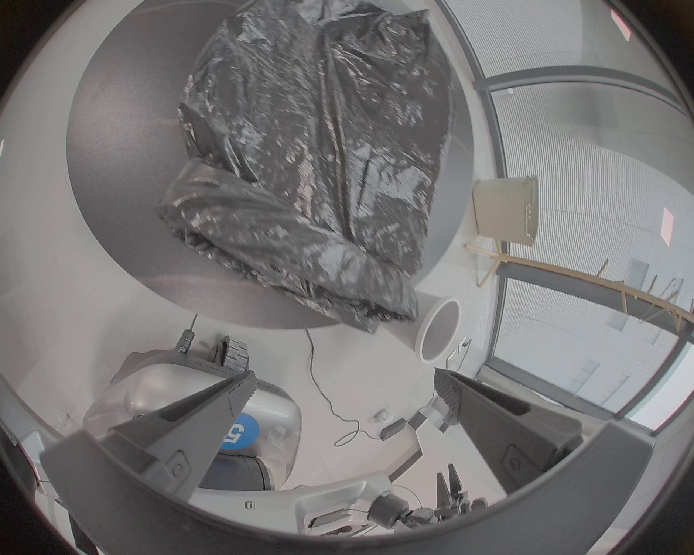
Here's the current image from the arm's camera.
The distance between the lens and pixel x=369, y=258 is 5 inches.
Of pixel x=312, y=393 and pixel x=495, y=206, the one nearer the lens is pixel x=312, y=393.
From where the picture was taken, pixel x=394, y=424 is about 43 inches away.
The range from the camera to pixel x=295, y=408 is 15 inches.
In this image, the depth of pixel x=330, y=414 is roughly 29 inches.
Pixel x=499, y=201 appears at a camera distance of 33 inches.
